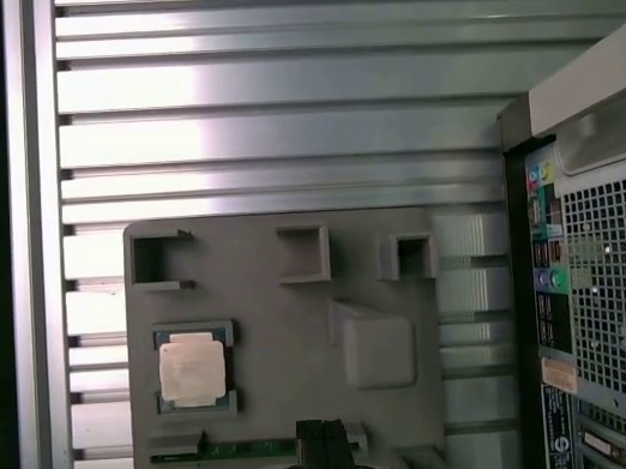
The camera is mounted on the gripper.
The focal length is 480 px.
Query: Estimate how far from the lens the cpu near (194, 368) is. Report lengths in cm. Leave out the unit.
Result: 31.0
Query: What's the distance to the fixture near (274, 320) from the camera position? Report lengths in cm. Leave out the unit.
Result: 33.1
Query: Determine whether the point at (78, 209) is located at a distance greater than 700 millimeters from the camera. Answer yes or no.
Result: no
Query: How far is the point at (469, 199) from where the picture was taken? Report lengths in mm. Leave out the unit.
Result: 353
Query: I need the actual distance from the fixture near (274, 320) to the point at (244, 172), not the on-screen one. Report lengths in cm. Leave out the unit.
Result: 10.8
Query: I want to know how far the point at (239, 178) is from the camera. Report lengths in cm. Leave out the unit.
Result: 34.3
